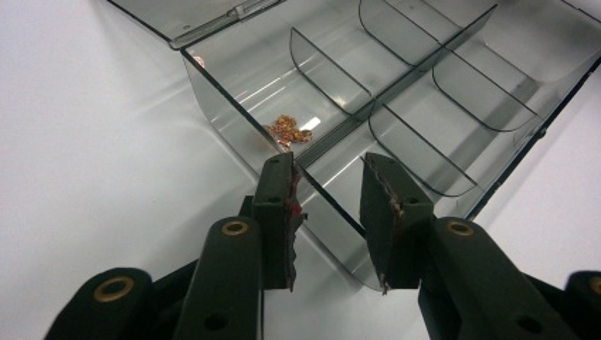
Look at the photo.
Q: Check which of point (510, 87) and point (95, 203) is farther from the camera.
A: Point (510, 87).
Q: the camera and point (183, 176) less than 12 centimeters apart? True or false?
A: False.
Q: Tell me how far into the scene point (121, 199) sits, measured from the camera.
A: 13.9 centimeters.
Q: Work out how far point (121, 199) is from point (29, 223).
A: 3.7 centimeters.
